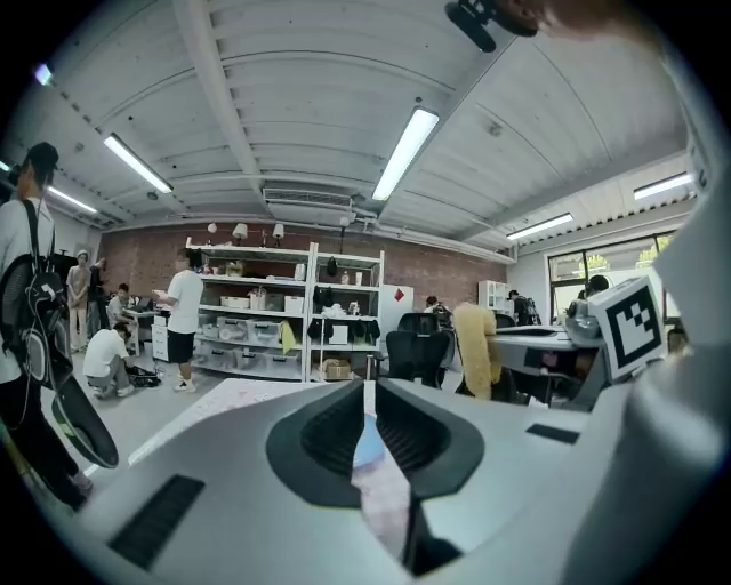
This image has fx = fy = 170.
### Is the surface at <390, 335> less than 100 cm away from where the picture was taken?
no

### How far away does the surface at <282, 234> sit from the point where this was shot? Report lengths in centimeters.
From the lens, the surface at <282, 234> is about 220.8 cm away.

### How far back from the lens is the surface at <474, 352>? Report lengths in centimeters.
In camera coordinates, the surface at <474, 352> has a depth of 15.1 cm.

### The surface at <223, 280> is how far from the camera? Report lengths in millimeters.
The surface at <223, 280> lies at roughly 2008 mm from the camera.

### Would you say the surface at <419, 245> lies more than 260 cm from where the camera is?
yes

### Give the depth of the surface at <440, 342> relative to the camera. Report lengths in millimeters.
The camera sees the surface at <440, 342> at a depth of 1199 mm.

